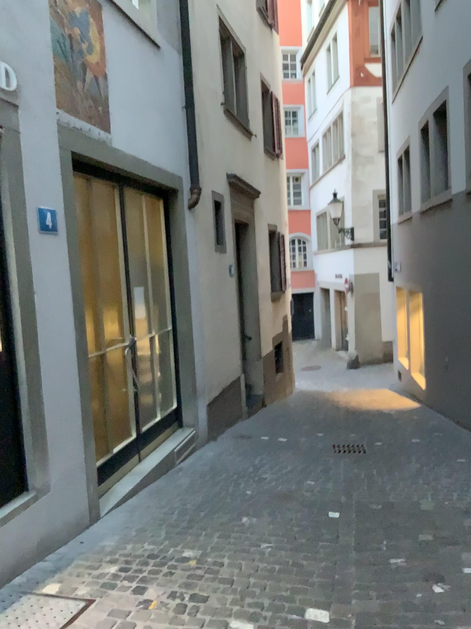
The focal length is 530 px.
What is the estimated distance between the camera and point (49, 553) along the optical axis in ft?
10.3

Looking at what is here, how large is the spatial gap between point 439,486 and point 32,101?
410cm

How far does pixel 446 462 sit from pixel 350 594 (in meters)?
2.61

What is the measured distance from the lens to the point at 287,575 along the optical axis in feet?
9.49

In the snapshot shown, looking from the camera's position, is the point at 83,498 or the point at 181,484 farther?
the point at 181,484

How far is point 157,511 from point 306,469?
1620 millimetres

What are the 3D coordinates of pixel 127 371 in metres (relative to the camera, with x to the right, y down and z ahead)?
(-0.94, 0.55, 4.62)

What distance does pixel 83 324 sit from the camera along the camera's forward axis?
12.8 ft

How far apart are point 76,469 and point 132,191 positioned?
2.50 m

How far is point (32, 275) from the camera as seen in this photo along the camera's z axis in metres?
3.05

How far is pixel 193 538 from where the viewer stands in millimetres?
3359

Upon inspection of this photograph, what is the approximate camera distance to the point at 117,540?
3326mm

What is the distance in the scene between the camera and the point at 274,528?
11.6 feet

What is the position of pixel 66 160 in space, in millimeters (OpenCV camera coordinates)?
(-1130, -992, 3545)

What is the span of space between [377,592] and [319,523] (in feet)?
3.08

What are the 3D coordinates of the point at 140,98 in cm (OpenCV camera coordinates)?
(-83, -184, 465)

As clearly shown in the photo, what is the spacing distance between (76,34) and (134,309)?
7.25 ft

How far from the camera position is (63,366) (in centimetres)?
337

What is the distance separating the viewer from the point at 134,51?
4.59m
